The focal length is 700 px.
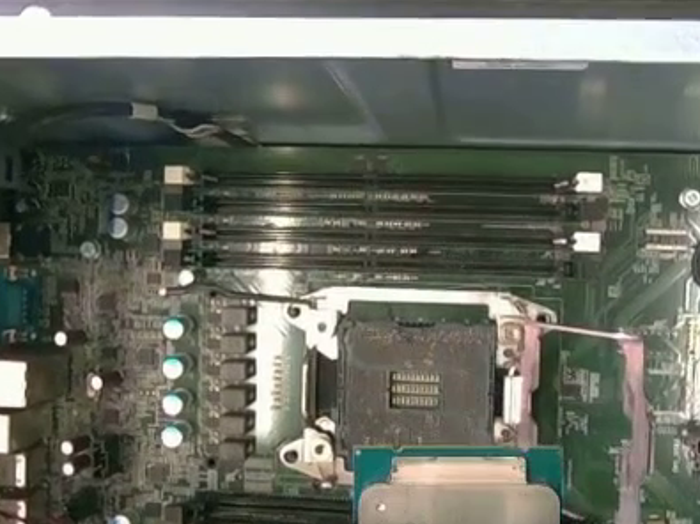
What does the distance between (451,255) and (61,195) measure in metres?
0.157

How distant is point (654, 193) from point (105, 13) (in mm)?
201

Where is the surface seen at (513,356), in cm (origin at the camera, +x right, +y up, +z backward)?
(6.1, -3.5, -25.5)

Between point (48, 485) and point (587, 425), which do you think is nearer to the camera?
point (587, 425)

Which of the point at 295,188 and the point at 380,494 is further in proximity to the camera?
the point at 295,188

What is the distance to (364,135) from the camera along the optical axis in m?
0.255

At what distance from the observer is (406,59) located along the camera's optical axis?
0.119 meters

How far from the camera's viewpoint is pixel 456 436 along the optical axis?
261 mm

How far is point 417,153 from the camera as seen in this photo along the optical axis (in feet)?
0.872

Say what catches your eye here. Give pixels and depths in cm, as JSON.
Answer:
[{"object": "open socket", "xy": [419, 377], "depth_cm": 26.3}]

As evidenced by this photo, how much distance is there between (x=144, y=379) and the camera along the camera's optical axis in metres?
0.285

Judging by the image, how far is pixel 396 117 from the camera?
21.9cm

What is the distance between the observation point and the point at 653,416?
252 mm

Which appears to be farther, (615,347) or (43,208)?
(43,208)

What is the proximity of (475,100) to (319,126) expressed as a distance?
0.069 metres

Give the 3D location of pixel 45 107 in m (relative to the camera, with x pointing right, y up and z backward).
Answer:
(-0.093, 0.047, -0.225)

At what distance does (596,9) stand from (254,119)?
155 mm

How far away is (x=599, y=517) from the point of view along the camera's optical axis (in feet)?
0.837
